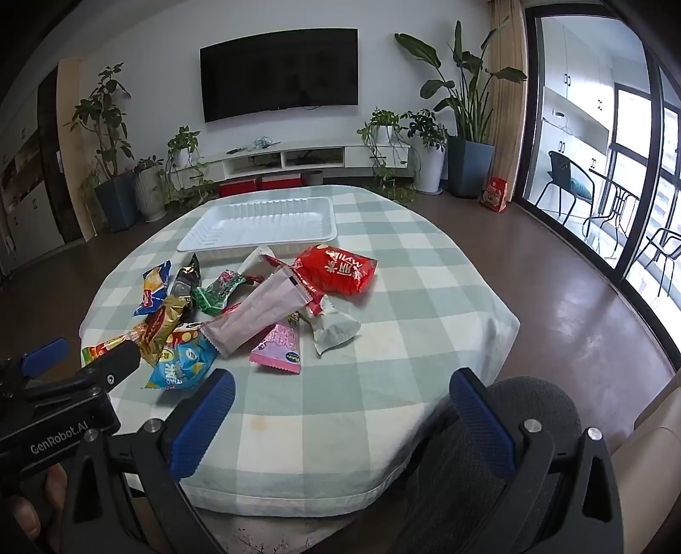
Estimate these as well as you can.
- the spot at column 326, row 174 z distance from camera: 2.16 meters.
- range to the spot at column 234, row 191: 1.98 meters.
- the spot at column 356, row 392 distance to camera: 0.22 meters.
- far object the spot at column 245, row 269 vs the spot at column 534, row 242: The spot at column 534, row 242.
